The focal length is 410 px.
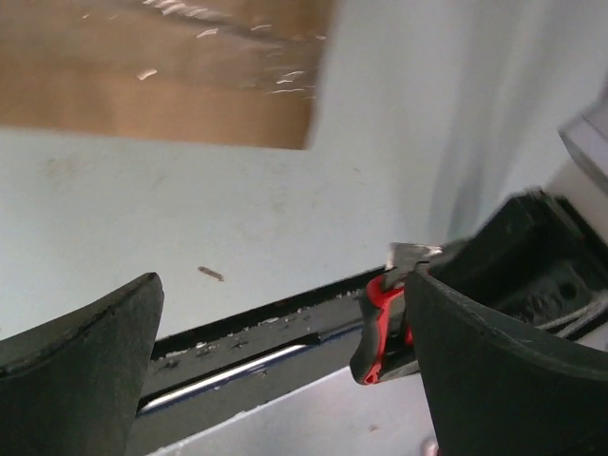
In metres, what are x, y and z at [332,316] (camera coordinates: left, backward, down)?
(-0.032, -0.477, 0.104)

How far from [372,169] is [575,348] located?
0.348 meters

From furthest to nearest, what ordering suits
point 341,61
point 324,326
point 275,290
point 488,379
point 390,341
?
point 324,326
point 275,290
point 341,61
point 390,341
point 488,379

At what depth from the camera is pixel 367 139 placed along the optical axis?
1.300ft

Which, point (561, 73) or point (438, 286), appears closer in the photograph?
point (438, 286)

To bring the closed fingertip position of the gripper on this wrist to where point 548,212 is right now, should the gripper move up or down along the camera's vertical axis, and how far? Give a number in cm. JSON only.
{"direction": "up", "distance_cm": 2.6}

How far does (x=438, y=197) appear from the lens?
0.499 metres

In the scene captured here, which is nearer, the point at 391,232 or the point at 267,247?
the point at 267,247

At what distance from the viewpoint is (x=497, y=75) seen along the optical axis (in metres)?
0.465

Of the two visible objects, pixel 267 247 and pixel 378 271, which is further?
pixel 378 271

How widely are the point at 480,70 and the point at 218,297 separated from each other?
0.364m

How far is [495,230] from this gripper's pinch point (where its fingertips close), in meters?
0.130

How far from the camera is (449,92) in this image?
43.5cm

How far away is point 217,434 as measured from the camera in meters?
0.450

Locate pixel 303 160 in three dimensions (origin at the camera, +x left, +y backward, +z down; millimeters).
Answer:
(1, -365, -60)

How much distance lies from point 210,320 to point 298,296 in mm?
100

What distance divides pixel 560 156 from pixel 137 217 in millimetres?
617

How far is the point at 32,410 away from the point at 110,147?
0.235 metres

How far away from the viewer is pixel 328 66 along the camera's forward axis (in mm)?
339

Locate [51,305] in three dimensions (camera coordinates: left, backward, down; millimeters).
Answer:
(186, -293, 57)

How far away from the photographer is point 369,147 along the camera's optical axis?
0.403 meters

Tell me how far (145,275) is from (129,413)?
4.2 cm

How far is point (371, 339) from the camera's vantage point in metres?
0.221

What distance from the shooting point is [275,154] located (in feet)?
1.134

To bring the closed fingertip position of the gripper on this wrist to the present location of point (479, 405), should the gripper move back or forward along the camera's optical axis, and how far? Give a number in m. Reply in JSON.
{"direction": "back", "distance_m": 0.057}

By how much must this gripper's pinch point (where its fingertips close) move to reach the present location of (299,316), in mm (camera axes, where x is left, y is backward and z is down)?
(-3, -297, 79)

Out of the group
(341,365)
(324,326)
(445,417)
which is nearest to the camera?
(445,417)
